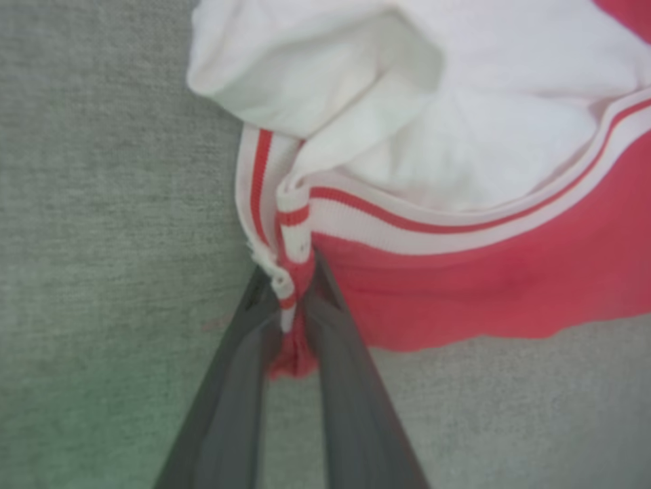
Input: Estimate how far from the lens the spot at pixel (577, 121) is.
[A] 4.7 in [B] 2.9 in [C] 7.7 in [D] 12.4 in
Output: A
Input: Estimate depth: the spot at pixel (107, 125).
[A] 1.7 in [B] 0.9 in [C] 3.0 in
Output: C
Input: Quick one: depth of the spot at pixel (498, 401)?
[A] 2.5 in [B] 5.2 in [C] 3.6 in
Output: B
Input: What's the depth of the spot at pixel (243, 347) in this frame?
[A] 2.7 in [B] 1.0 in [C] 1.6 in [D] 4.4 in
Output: A
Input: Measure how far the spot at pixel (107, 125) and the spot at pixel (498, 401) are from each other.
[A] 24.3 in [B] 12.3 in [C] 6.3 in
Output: C
